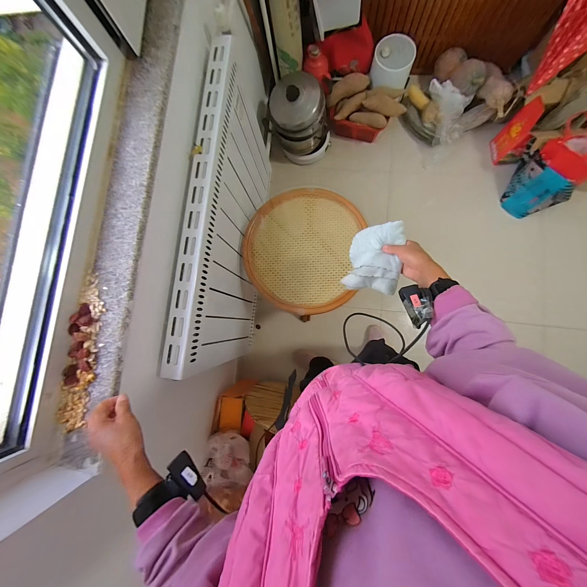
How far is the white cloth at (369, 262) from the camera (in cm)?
59.0
